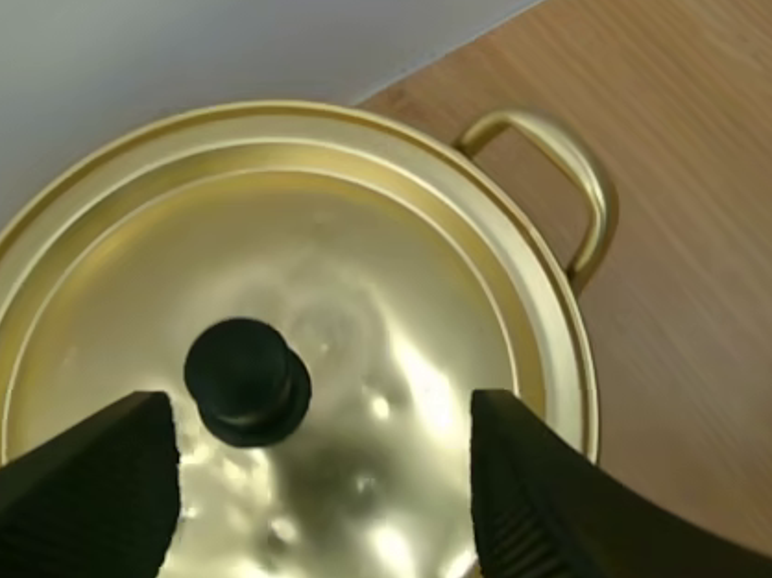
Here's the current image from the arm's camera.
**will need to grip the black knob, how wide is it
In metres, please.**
0.025m

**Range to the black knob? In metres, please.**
0.158m

